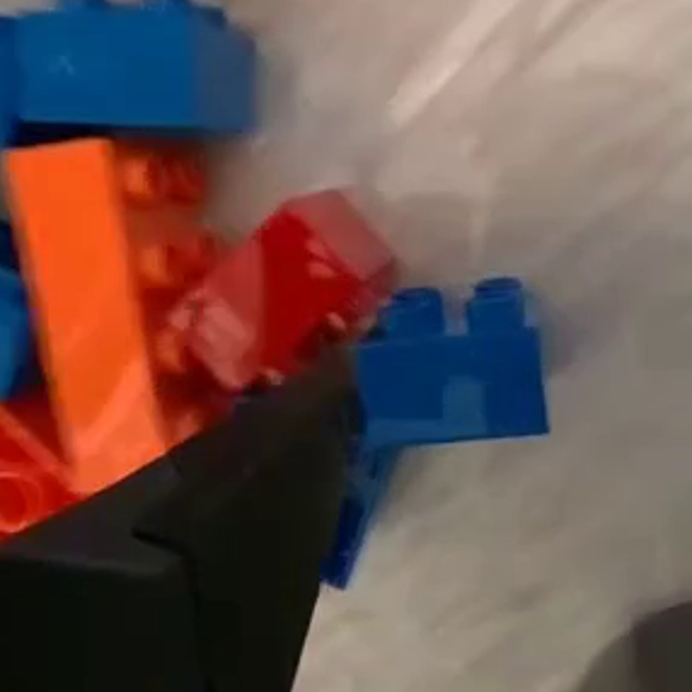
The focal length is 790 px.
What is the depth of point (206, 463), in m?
0.075
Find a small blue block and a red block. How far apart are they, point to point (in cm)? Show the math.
Small blue block: at (131, 66), depth ≈ 13.3 cm
Red block: at (298, 286), depth ≈ 13.8 cm
Difference across the image ≈ 4.7 cm
Depth difference = 13.8 - 13.3 = 0.5 cm
Total distance = √(difference across the image² + depth difference²) = √(4.7² + 0.5²) = 4.7 cm
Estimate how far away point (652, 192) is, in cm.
15.8
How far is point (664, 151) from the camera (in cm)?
15.7
